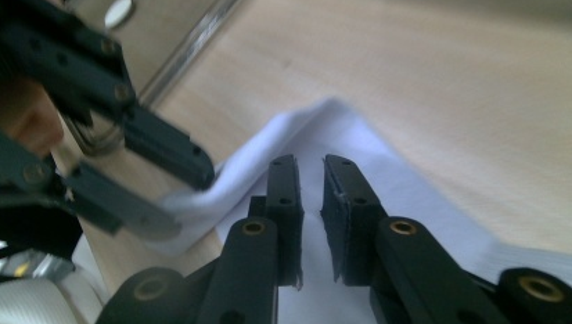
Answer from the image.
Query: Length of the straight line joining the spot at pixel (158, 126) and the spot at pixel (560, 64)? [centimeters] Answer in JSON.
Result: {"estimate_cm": 14.5}
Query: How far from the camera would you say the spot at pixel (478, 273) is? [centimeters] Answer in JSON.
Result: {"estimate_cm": 9.0}
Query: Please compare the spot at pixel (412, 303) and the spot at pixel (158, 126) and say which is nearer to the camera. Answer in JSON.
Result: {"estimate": "spot at pixel (412, 303)"}
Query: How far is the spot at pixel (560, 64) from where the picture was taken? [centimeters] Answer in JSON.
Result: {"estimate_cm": 10.3}
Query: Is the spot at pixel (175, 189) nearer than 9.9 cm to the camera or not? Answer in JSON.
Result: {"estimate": false}
